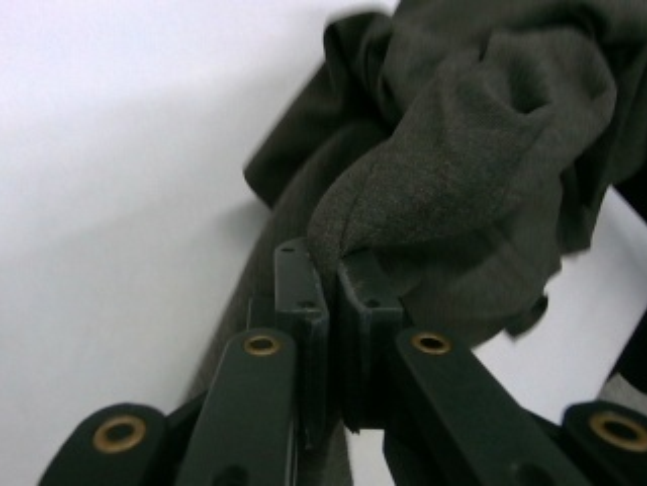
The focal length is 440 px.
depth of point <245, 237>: 0.242m.
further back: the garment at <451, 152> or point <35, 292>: Point <35, 292>.
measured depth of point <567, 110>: 0.115m.
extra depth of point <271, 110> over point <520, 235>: 0.138m.
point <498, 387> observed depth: 0.063m.
